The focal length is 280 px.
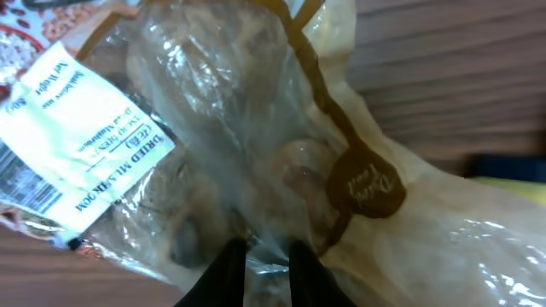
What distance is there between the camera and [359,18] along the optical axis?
97 mm

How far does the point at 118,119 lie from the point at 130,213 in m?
0.036

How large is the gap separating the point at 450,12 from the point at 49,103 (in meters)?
0.145

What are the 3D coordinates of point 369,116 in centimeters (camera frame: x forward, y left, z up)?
(10.1, -3.6, 1.3)

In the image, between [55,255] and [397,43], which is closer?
[397,43]

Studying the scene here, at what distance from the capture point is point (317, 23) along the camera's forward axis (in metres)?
0.098

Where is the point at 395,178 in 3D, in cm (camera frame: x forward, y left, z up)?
(10.0, -4.5, -1.0)

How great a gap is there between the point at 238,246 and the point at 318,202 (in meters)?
0.034

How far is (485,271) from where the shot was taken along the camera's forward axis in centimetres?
10.2

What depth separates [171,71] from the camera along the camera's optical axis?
0.327 ft

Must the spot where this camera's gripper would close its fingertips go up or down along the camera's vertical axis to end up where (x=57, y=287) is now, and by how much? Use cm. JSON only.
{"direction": "down", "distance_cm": 2.9}

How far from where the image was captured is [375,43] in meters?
0.098

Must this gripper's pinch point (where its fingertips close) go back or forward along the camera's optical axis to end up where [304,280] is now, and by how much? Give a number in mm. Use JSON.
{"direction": "back", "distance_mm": 30}

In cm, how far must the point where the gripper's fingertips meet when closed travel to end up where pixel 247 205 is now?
2.0

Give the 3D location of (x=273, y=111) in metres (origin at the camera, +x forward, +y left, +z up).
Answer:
(0.101, -0.001, 0.015)

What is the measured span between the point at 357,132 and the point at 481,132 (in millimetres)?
43

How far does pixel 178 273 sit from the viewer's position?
110 mm

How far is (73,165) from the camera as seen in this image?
10.3 centimetres

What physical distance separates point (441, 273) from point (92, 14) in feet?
0.525

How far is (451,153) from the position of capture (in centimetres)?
10.1

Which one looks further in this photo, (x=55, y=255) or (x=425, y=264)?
(x=55, y=255)

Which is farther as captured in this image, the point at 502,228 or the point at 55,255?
the point at 55,255

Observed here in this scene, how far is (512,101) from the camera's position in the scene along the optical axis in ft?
0.315

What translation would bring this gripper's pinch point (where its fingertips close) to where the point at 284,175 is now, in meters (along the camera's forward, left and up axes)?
(0.008, -0.005, 0.026)

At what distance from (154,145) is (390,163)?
0.087 metres
